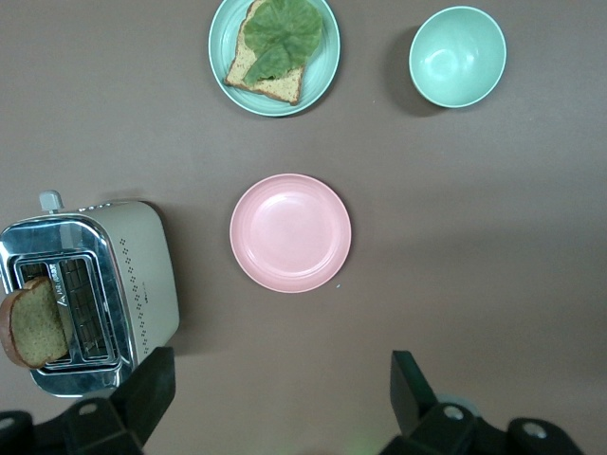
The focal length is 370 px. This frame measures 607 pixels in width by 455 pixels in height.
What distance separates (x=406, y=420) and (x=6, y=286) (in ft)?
1.807

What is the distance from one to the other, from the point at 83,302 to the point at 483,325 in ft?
2.057

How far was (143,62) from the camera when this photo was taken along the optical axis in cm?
58.1

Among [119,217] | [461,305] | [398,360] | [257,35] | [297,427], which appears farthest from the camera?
[297,427]

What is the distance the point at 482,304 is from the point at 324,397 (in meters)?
0.328

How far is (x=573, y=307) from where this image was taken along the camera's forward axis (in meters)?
0.628

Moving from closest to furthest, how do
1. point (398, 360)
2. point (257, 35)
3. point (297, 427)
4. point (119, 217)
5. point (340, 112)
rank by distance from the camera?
point (398, 360) < point (119, 217) < point (257, 35) < point (340, 112) < point (297, 427)

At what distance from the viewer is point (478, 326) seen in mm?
641

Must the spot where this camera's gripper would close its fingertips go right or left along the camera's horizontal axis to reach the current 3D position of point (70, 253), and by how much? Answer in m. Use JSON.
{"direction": "left", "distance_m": 0.285}

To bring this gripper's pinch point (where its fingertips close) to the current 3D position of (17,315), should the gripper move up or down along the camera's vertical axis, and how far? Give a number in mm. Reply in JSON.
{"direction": "down", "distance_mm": 38}

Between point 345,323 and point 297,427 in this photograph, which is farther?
point 297,427

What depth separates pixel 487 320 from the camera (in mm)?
638

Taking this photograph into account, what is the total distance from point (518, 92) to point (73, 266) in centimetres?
68.8

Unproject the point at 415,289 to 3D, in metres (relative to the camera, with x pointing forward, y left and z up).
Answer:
(0.633, -0.189, -0.100)

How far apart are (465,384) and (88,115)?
0.800m

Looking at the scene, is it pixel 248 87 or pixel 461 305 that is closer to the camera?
pixel 248 87

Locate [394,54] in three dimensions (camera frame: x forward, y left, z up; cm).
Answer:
(56.5, -13.5, 27.4)

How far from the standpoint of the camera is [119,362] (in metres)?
0.490

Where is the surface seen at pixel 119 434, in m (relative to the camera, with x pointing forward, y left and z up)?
(0.089, 0.046, -0.049)

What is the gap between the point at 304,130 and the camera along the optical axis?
0.593 metres

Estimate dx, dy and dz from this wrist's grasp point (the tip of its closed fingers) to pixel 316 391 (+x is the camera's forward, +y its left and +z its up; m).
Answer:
(0.512, -0.028, -0.234)

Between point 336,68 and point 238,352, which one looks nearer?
point 336,68

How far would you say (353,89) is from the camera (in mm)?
577

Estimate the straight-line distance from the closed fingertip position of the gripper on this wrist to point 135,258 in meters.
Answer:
0.413

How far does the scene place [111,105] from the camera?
59.5cm

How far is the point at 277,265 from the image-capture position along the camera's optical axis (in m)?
0.630

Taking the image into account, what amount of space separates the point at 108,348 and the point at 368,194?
44.2 cm
